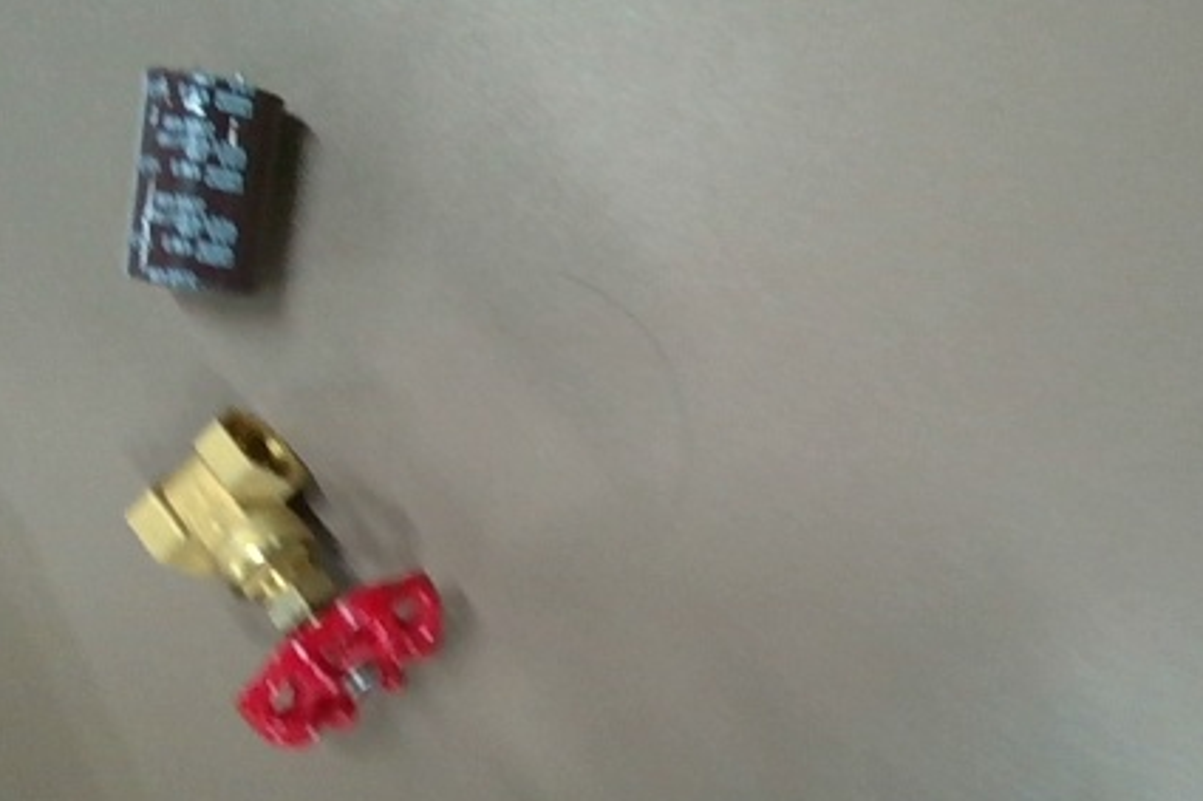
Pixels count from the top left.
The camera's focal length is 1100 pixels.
Quick check: width of the brown electrolytic capacitor at pixel x=208, y=162?
Options: 4.5 inches | 1.8 inches | 2.8 inches | 1.1 inches
Answer: 1.1 inches
Range to the brown electrolytic capacitor at pixel x=208, y=162?
Options: 9.3 inches | 42.6 inches | 19.9 inches
Answer: 9.3 inches
depth of the red valve at pixel x=358, y=643
Options: 5.2 inches | 9.2 inches
Answer: 9.2 inches
